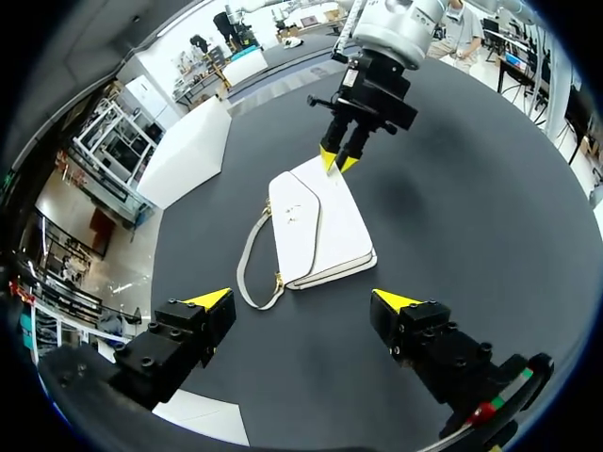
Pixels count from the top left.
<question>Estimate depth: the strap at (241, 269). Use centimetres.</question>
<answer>36.6</answer>
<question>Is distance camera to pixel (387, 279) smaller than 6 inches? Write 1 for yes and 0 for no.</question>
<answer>0</answer>
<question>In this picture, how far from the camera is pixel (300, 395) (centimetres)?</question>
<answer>21.9</answer>
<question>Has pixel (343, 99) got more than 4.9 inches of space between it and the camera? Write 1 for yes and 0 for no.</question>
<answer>1</answer>
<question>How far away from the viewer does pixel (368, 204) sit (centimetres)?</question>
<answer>33.2</answer>
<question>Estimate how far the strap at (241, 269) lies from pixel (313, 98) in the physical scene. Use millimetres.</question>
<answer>316</answer>
